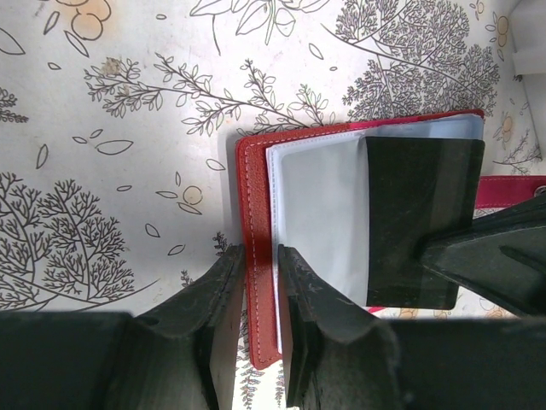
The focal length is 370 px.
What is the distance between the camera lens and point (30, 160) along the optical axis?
0.107 metres

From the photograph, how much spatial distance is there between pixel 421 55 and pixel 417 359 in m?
0.185

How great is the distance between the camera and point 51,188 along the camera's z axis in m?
0.112

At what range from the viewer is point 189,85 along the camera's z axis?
127 mm

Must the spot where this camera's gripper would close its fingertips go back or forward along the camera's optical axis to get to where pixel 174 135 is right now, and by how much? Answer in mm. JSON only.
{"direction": "back", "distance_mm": 21}

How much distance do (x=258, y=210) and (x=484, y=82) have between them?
0.534 feet

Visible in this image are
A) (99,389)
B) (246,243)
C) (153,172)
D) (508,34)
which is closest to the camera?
(99,389)

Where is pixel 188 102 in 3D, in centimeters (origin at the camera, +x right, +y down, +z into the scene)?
(-3.0, -3.6, 12.8)

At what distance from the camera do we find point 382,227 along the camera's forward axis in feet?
0.591

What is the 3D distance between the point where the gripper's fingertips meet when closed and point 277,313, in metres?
0.032

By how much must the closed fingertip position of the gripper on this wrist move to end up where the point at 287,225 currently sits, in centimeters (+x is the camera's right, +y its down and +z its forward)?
(1.1, -1.2, 0.7)

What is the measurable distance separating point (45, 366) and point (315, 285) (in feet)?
0.245

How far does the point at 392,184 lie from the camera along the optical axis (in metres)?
0.173

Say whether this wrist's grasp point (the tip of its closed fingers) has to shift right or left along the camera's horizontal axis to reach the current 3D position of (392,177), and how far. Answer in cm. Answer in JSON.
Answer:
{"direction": "right", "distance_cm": 6.1}

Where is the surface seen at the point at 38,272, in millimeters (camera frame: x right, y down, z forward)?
(-75, 21, 115)

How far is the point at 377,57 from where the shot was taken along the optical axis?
0.551 ft

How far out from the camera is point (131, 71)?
0.116 metres

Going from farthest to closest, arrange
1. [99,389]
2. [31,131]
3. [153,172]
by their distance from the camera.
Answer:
1. [153,172]
2. [31,131]
3. [99,389]

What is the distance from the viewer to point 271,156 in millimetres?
144

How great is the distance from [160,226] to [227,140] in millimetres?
40

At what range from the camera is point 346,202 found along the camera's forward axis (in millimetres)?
171

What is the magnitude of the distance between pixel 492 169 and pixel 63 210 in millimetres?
245

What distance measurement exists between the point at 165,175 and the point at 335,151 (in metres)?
0.074

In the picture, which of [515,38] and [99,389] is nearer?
[99,389]

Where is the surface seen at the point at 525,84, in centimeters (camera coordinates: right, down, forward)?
(16.2, -7.7, 23.7)

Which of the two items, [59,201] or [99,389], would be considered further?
[59,201]

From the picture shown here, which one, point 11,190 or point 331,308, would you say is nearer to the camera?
point 331,308
